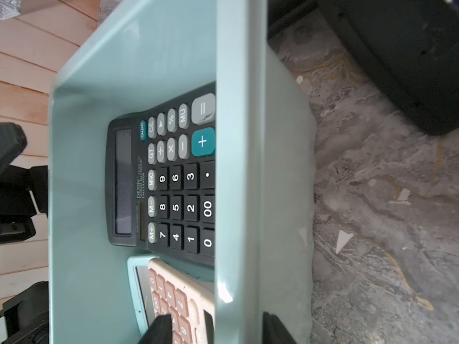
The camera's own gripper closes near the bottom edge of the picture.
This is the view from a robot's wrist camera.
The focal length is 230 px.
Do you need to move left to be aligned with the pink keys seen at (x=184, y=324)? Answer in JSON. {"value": true}
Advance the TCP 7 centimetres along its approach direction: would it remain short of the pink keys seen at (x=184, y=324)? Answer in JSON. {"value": false}
